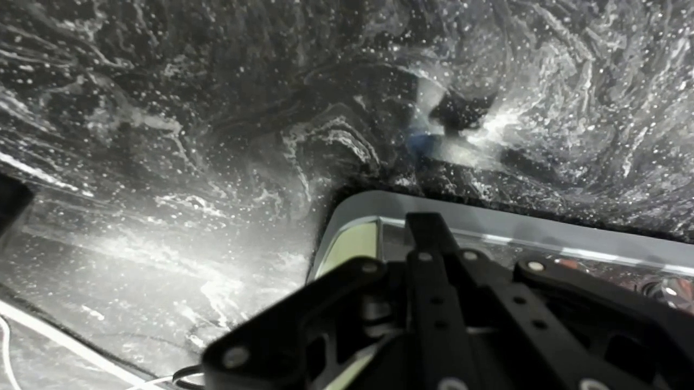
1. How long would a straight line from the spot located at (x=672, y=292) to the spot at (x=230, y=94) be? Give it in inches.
Just about 9.4 in.
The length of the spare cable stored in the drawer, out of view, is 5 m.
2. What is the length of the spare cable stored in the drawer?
The spare cable stored in the drawer is 5 m long.
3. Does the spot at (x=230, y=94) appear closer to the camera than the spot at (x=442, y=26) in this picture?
no
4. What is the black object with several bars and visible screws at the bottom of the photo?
It appears to be the robot's or hand-held device's own gripper.
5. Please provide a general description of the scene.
The photo shows a dark surface with white swirls and speckles, resembling marble, with bright reflections on it. A black mechanical gripper extends over a grey-rimmed object in the lower part of the view. A thin white cable is visible near the lower left corner.
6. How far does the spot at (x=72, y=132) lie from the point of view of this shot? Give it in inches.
Approximately 7.9 in.
